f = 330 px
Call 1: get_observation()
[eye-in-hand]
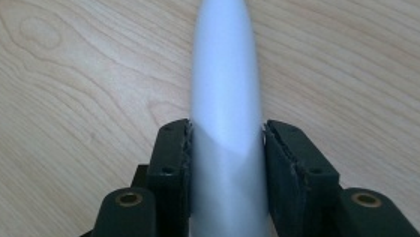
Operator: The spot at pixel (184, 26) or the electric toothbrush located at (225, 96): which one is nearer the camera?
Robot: the electric toothbrush located at (225, 96)
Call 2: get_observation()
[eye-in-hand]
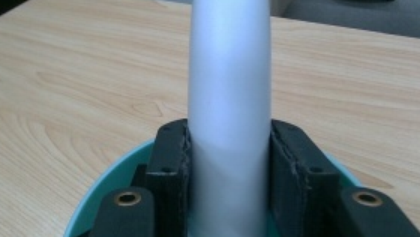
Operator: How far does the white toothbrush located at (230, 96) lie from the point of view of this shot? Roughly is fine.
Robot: 0.09 meters
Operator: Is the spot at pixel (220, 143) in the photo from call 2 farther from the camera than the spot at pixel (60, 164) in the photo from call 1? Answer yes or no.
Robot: no
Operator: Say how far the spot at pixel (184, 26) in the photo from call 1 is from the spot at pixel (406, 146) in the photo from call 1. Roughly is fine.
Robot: 0.10 meters
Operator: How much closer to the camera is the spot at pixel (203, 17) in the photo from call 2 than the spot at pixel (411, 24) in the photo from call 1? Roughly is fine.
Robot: 0.04 meters
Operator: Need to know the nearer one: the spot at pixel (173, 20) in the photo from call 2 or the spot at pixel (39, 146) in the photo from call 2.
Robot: the spot at pixel (39, 146) in the photo from call 2
